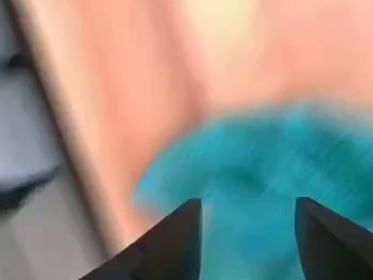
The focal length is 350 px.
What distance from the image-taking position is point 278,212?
0.171m

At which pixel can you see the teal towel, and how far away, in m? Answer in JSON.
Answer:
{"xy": [299, 175], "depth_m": 0.163}

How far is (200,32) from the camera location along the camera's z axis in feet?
0.564

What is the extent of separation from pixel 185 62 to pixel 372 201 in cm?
11.3

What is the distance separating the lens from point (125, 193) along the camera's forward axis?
0.701ft

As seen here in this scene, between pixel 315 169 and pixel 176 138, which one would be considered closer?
pixel 315 169

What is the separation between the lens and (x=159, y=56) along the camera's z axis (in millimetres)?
185

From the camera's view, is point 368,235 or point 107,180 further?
point 107,180

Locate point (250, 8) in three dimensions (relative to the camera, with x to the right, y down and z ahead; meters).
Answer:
(0.030, -0.060, 0.159)

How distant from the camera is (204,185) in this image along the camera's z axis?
0.613ft

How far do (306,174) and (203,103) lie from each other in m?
0.062

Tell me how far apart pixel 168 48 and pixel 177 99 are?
2.6 cm

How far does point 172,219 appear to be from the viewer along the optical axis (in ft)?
0.289

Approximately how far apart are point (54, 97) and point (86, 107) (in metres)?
0.024

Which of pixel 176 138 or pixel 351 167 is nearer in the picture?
pixel 351 167

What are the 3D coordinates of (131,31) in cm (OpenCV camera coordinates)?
(-2.9, -5.7, 18.9)

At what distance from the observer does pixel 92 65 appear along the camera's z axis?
0.672 ft

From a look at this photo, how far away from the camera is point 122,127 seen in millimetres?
205
